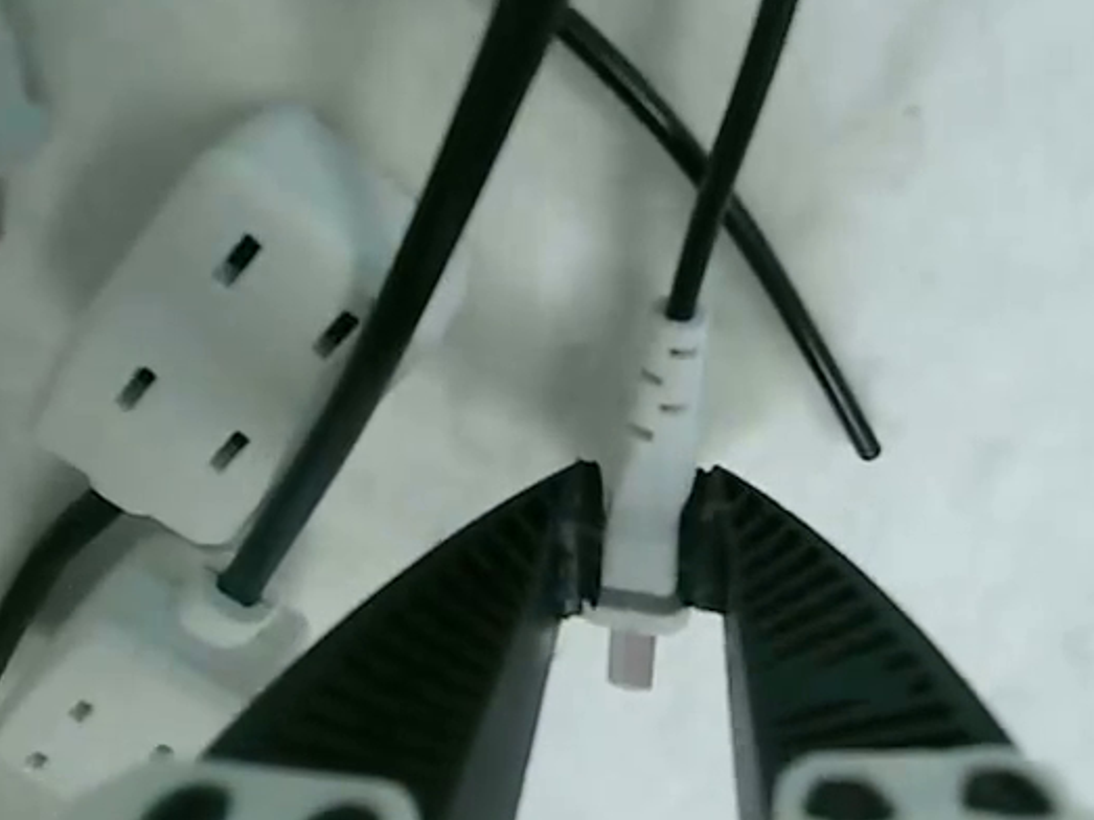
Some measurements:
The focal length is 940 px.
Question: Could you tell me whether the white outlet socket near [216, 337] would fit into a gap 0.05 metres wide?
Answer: Yes.

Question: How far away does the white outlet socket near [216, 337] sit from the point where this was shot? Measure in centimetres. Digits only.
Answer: 11

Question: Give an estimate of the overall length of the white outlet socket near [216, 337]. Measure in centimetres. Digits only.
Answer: 5

